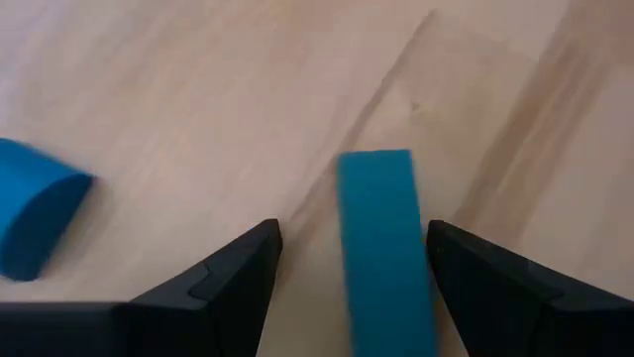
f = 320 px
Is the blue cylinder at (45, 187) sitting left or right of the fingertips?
left
